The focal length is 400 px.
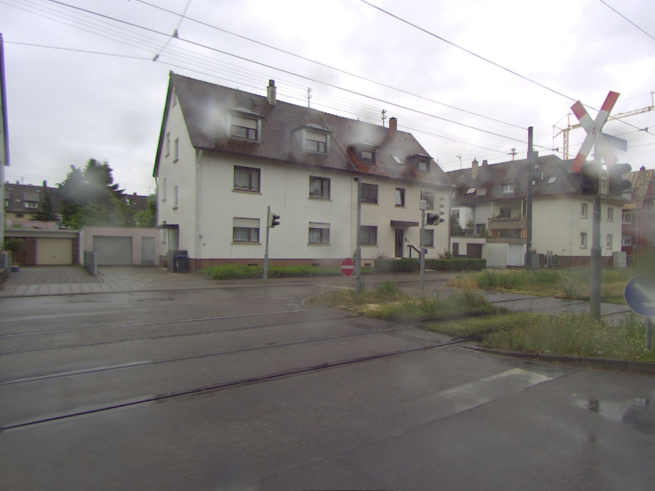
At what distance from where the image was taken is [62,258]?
3277 cm

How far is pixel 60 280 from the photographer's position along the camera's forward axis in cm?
1571

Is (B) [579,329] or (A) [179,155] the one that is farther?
(A) [179,155]

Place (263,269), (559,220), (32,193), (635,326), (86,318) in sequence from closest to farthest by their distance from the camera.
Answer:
(635,326) < (86,318) < (263,269) < (559,220) < (32,193)

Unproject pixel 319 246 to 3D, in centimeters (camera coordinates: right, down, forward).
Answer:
(-48, 6, 2557)

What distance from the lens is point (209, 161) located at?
859 inches

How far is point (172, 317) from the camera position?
8513 millimetres

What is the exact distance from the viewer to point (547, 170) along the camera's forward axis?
7276 millimetres

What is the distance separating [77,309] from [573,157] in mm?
10503

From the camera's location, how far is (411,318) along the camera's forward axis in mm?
7933

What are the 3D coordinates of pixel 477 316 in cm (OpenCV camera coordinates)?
(308, 140, 811)

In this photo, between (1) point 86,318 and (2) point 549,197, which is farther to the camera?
(2) point 549,197

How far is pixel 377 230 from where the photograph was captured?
92.5 feet

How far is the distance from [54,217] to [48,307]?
7445cm

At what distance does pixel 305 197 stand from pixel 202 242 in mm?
6747

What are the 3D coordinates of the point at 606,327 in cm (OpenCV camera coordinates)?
(501, 141, 694)

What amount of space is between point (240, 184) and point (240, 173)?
2.29 ft

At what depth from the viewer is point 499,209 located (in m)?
43.3

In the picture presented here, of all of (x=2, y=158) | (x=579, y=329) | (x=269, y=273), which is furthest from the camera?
(x=2, y=158)

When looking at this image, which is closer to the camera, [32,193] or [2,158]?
[2,158]

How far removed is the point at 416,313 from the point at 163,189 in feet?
78.0

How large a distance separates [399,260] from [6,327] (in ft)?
66.2

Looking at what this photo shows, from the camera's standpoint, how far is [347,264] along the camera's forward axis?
41.9ft
